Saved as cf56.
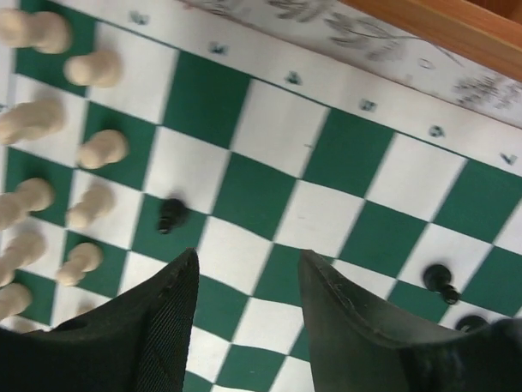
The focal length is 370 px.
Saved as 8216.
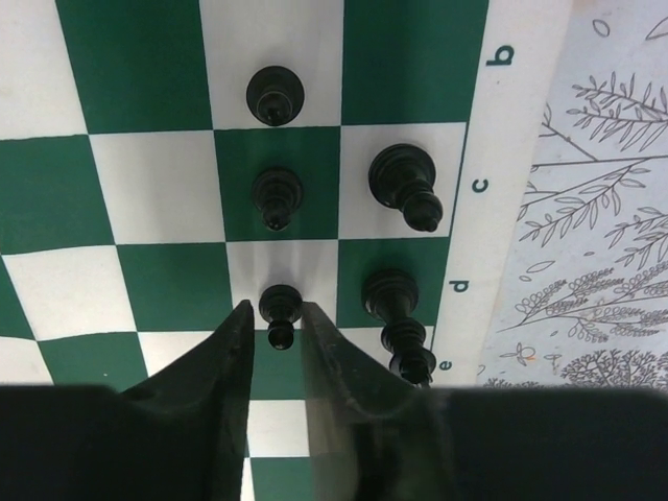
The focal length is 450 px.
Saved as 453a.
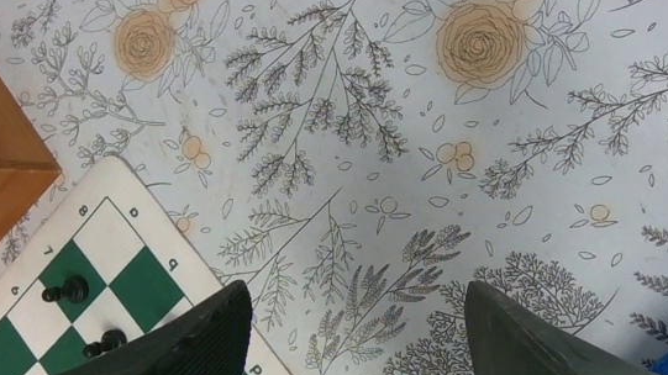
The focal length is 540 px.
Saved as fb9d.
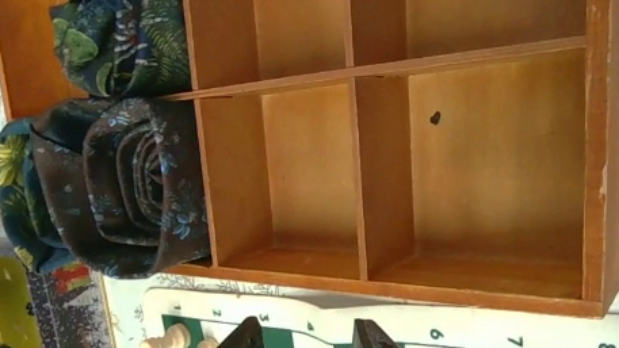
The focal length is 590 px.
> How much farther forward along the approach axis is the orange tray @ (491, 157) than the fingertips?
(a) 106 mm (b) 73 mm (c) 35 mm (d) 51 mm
a
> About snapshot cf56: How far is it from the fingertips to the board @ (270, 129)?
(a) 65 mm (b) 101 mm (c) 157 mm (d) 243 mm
a
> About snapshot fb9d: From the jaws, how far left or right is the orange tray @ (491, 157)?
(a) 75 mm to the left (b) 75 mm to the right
b
